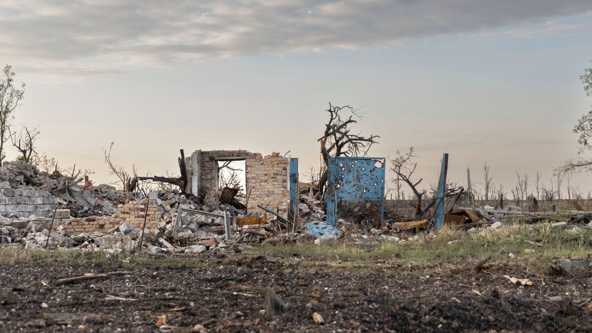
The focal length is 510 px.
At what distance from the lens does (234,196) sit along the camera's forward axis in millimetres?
19538

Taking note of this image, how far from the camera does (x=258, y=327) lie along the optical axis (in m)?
4.67

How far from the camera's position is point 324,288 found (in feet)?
21.0

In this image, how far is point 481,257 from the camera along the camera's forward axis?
9.31 metres

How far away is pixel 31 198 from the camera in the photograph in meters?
17.8

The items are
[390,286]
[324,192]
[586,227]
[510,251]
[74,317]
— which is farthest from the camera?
[324,192]

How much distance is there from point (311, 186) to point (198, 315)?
1584 centimetres

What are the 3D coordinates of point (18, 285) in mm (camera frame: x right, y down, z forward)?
(-3483, 1499, 6377)

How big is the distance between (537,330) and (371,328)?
5.89 feet

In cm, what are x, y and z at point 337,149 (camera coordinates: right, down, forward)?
(168, -69, 2087)

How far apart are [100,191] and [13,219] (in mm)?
5343

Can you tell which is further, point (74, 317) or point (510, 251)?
point (510, 251)

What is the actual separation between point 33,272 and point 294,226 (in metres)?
6.75

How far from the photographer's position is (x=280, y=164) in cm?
1858

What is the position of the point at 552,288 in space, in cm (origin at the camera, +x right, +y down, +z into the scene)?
(342, 162, 680)

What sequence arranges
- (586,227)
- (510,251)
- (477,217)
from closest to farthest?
(510,251) → (586,227) → (477,217)

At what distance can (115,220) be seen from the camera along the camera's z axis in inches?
594

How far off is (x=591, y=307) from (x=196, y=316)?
14.7ft

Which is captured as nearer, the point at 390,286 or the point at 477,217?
the point at 390,286

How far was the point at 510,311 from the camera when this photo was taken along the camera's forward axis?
17.9 ft

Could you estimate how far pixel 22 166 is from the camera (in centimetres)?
2009

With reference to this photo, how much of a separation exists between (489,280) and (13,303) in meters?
6.07

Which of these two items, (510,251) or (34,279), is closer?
(34,279)
